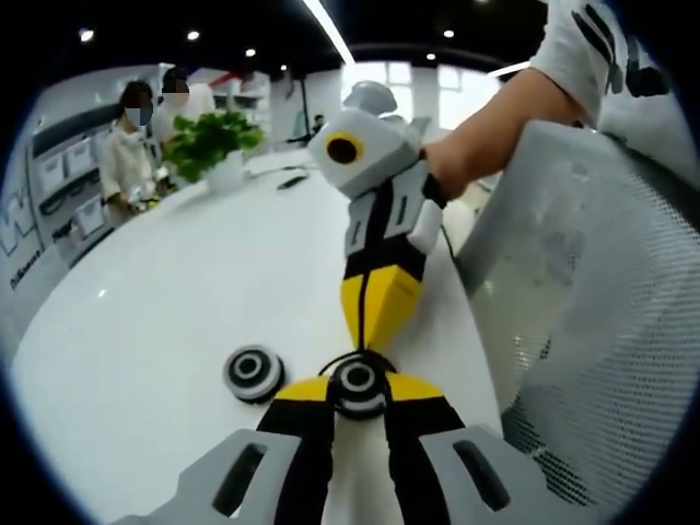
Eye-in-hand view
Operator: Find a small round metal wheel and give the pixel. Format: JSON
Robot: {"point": [360, 378]}
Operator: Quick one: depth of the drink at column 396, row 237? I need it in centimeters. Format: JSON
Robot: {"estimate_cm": null}
